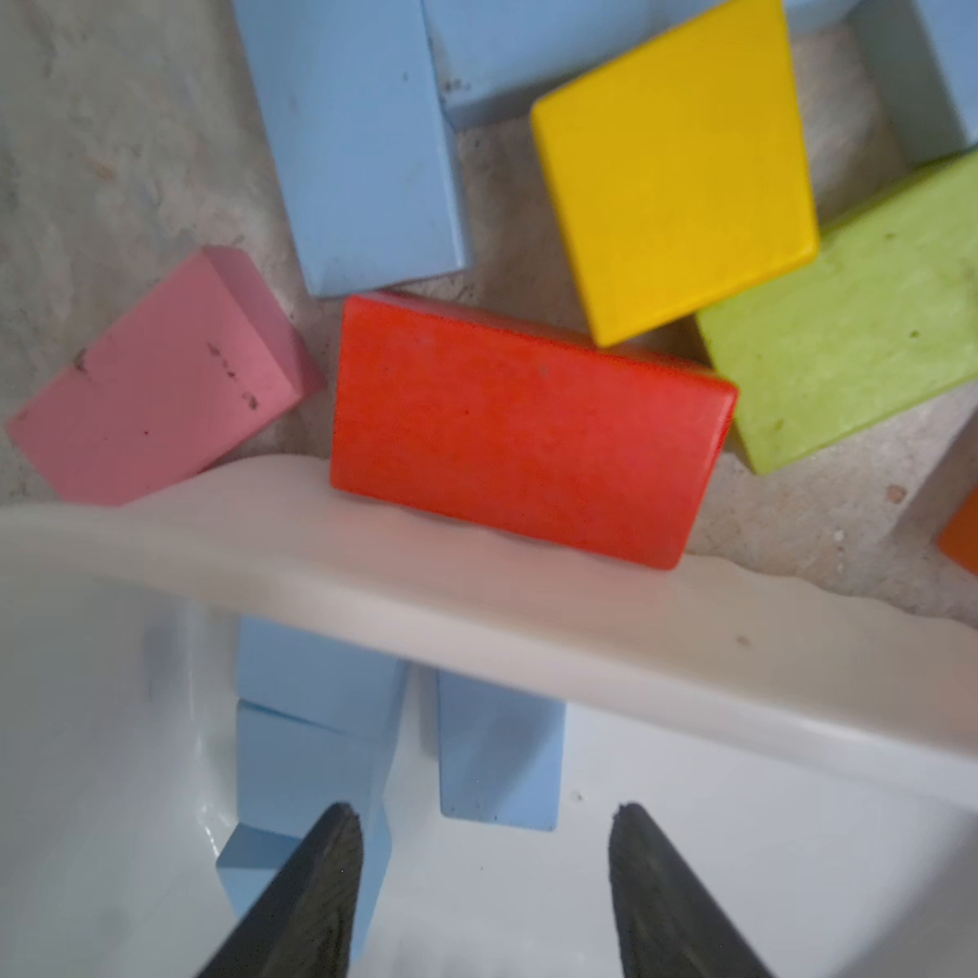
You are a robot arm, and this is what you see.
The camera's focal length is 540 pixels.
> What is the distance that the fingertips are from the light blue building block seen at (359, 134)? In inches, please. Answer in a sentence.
The light blue building block seen at (359, 134) is located 4.2 in from the end effector's fingertips.
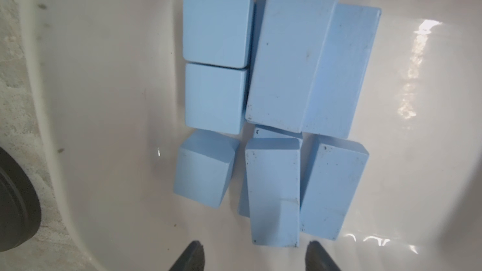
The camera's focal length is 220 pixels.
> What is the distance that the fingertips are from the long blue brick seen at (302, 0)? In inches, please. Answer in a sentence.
The long blue brick seen at (302, 0) is located 4.0 in from the end effector's fingertips.
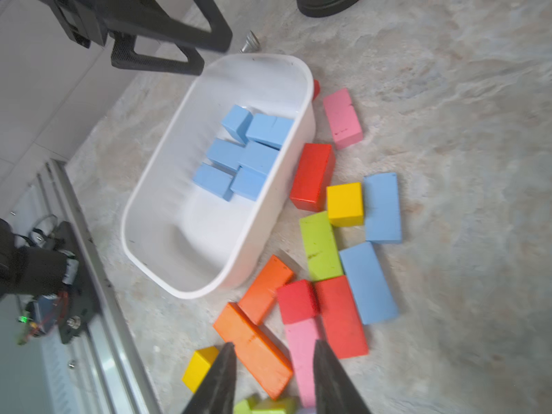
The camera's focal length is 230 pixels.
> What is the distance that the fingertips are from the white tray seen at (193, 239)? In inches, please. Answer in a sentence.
The white tray is located 9.4 in from the end effector's fingertips.
